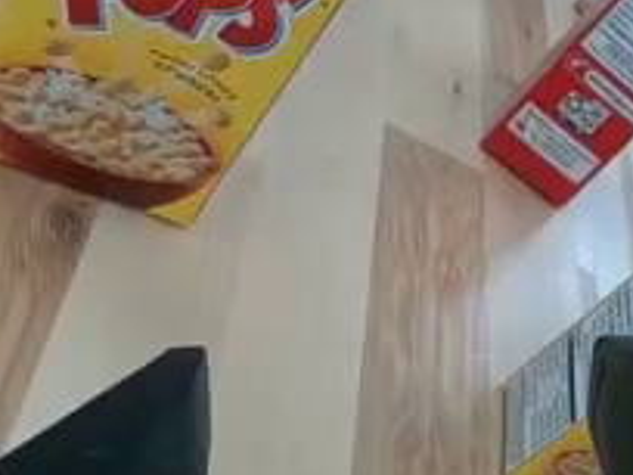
Of the point at (420,166) and the point at (287,364), the one in front from the camera's view is the point at (287,364).
The depth at the point at (476,470) is 290mm.
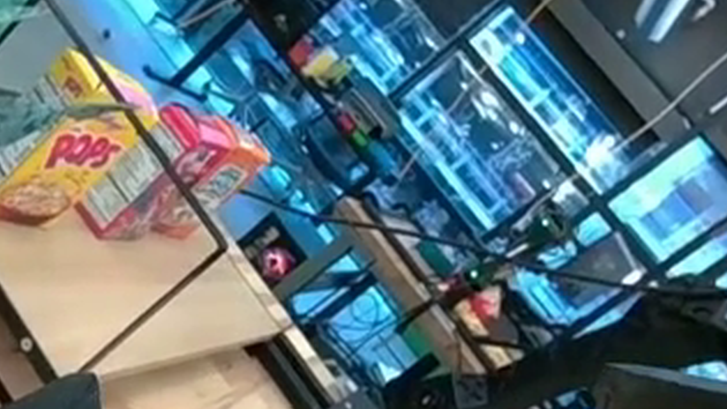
Of the point at (550,8) and the point at (649,363), the one in front from the camera's view is the point at (649,363).
The depth at the point at (511,211) is 3564mm.
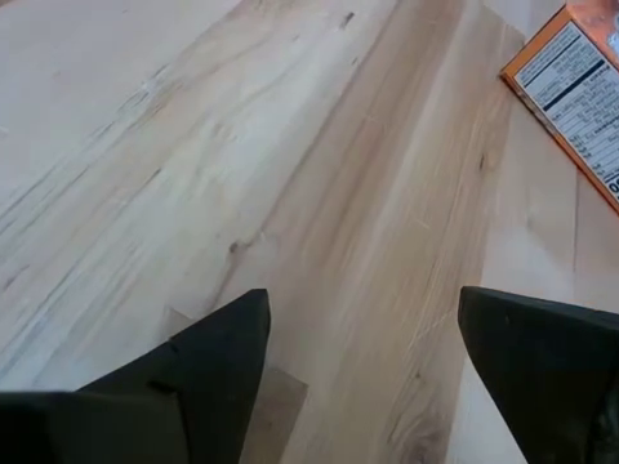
Of the point at (199,232) and the point at (245,343), the one in front from the camera's view is the point at (245,343).
The depth at the point at (112,209) is 112mm.
